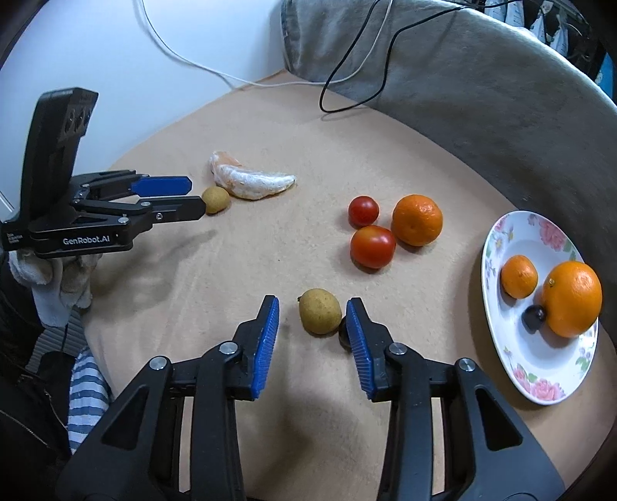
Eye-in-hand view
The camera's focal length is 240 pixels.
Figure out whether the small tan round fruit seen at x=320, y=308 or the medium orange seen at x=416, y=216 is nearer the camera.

Looking at the medium orange seen at x=416, y=216 and the small tan round fruit seen at x=320, y=308, the camera sits closer to the small tan round fruit.

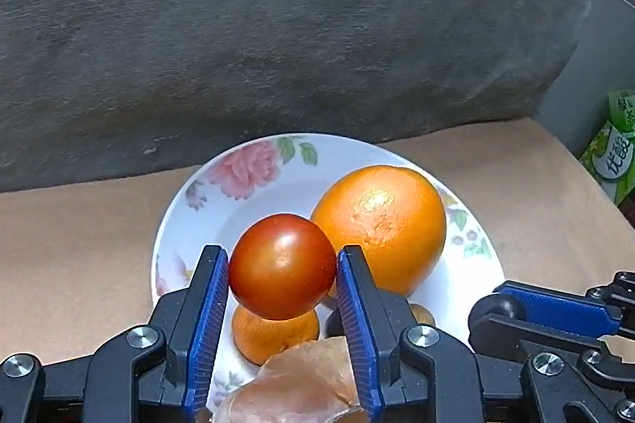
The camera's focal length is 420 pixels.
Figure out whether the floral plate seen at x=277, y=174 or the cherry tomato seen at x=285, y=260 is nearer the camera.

Looking at the cherry tomato seen at x=285, y=260 and the floral plate seen at x=277, y=174, the camera sits closer to the cherry tomato.

